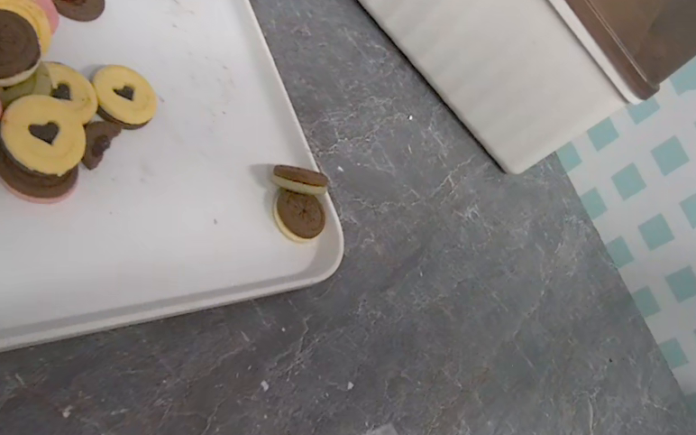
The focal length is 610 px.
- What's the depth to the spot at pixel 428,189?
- about 46.4 centimeters
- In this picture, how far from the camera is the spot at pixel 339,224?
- about 35.9 centimeters
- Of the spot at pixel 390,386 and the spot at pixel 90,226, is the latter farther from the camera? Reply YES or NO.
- NO
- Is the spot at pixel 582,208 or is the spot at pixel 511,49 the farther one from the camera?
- the spot at pixel 582,208
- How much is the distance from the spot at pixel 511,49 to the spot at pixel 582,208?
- about 22.8 centimeters
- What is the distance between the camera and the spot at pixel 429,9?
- about 49.1 centimeters
